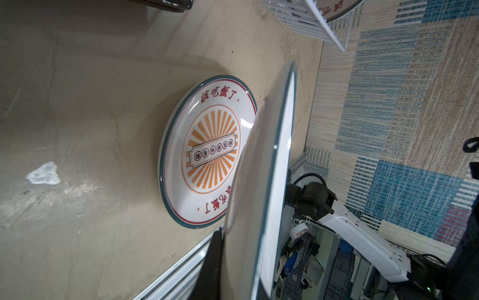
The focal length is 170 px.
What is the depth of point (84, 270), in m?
0.16
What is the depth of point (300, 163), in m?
0.72
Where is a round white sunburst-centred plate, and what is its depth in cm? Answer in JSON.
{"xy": [212, 119], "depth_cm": 22.8}
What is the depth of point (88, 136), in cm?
14.0
